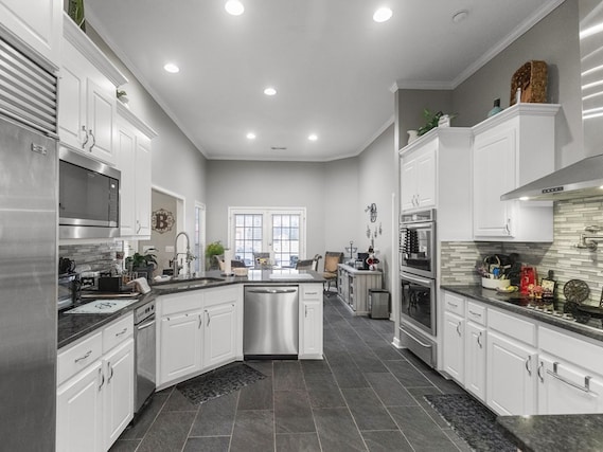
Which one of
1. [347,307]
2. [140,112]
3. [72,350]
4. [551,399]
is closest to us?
[72,350]

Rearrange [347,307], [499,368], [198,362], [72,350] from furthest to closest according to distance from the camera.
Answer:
[347,307] → [198,362] → [499,368] → [72,350]

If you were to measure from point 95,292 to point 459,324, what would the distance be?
3.16 m

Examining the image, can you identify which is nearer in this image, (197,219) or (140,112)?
(140,112)

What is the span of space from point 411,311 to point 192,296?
2.42 metres

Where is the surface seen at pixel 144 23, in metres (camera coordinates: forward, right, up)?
(2.79, -1.43, 1.84)

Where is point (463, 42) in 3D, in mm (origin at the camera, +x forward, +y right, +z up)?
(3209, 1611, 1832)

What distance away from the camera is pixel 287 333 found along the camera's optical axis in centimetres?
356

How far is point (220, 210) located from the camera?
772 centimetres

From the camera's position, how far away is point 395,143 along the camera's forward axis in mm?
4151

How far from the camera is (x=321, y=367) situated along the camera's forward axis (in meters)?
3.39

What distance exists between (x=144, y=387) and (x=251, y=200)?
18.8 ft

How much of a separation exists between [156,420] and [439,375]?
2.65m

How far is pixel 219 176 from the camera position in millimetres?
7749

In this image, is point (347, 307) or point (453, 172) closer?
point (453, 172)

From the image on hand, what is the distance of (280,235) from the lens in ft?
26.1

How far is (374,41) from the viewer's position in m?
3.15

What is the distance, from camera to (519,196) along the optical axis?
2.34 metres

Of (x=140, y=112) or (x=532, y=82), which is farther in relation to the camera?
(x=140, y=112)

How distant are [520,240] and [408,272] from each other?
1.26 meters

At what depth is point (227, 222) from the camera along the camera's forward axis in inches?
304

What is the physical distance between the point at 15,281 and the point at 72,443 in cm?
102

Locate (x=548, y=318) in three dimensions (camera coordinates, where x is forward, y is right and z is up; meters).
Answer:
(2.00, 1.51, -0.57)
